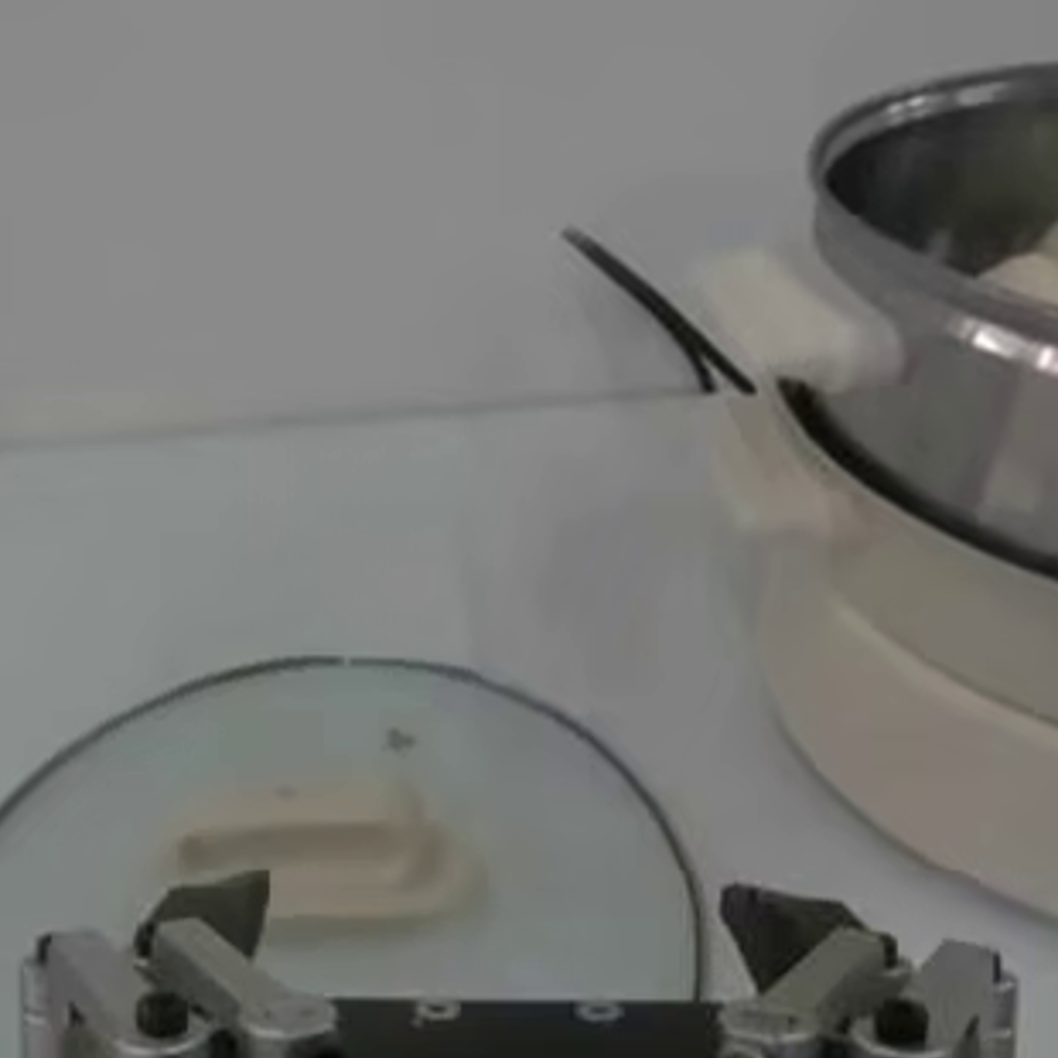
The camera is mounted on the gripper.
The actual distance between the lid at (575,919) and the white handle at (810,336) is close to 0.22 metres.
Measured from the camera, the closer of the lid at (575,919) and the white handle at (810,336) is the white handle.
